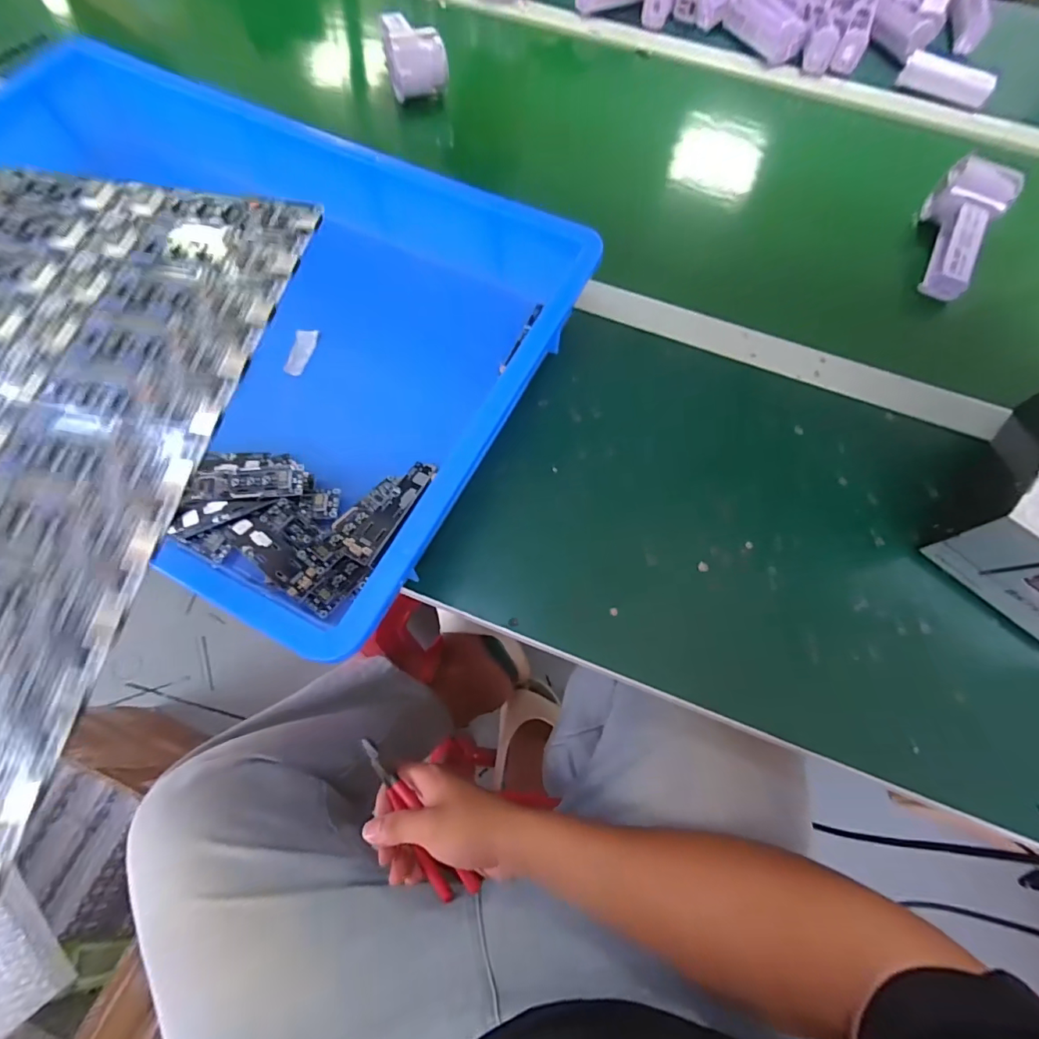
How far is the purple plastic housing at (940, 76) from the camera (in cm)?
59.2
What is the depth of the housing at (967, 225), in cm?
48.5
